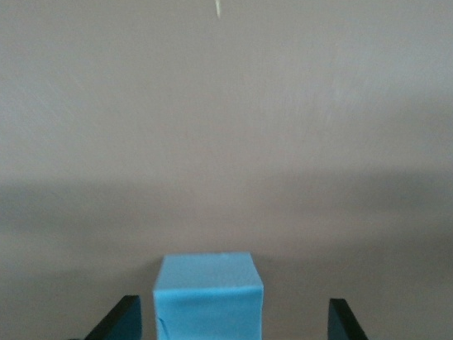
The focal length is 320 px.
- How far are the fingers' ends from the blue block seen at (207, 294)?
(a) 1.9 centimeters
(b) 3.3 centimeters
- a
